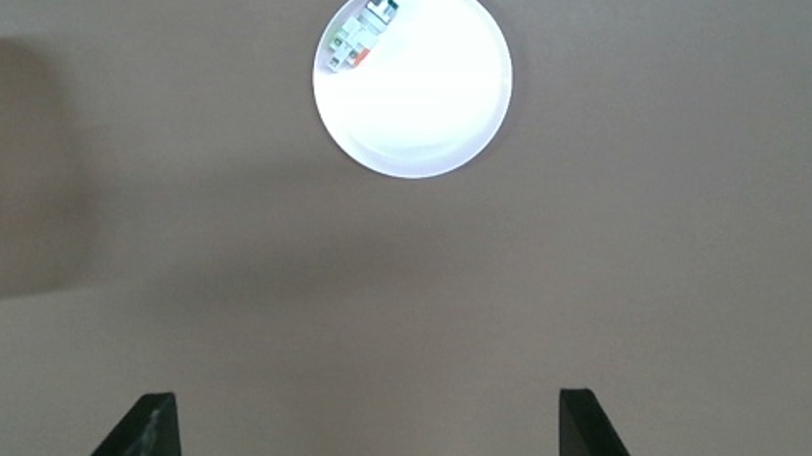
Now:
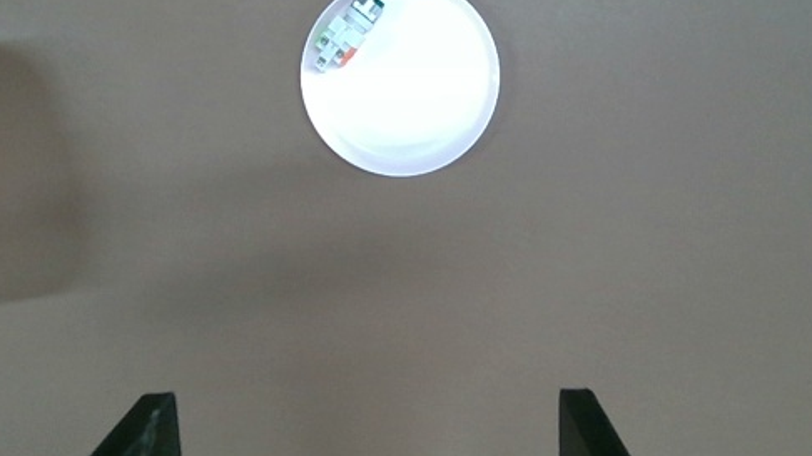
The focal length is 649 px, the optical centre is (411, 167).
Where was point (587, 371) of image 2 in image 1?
[592, 373]
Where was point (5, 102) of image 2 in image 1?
[17, 97]
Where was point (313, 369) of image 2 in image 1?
[319, 369]
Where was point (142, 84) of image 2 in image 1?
[154, 81]
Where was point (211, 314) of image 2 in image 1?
[218, 313]
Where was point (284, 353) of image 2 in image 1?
[291, 352]
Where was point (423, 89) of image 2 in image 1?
[435, 91]
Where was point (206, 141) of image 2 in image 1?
[217, 139]
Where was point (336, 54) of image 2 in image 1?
[349, 54]
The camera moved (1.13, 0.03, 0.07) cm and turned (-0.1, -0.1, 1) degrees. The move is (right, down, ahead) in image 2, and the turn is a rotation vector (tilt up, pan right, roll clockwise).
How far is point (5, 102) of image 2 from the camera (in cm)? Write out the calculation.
Match in image 1: (17, 97)
Lens distortion: small
Corrected for the turn = (17, 97) rotated by (0.1, 0.1, -1) degrees = (17, 103)
Shift in x = 17 - 5 = 12 px
Pixels from centre = 17 - 411 = -394 px
Depth = (focal length × move right - pixels from centre × move ahead) / shift = (649 × 1.13 - (-394) × 0.07) / 12 = (733.37 - (-27.58)) / 12 = 760.95 / 12 = 63.4 cm
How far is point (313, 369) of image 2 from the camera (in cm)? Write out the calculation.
Match in image 1: (319, 369)
Lens distortion: small
Corrected for the turn = (319, 369) rotated by (0.1, 0.1, -1) degrees = (324, 369)
Shift in x = 324 - 313 = 11 px
Pixels from centre = 324 - 411 = -87 px
Depth = (focal length × move right - pixels from centre × move ahead) / shift = (649 × 1.13 - (-87) × 0.07) / 11 = (733.37 - (-6.09)) / 11 = 739.46 / 11 = 67.2 cm
